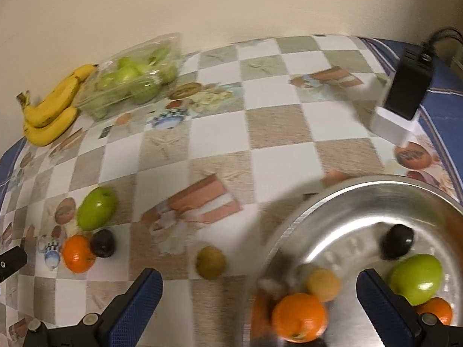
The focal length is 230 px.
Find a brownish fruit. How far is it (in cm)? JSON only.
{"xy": [211, 262], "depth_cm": 16.6}
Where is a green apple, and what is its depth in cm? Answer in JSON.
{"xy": [97, 207], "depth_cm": 19.2}
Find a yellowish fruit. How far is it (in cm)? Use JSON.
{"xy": [323, 284], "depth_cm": 15.3}
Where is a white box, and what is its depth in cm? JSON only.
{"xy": [393, 125], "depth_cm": 19.9}
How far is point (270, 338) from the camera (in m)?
0.148
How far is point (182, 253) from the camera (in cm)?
19.4
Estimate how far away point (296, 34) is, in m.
0.324
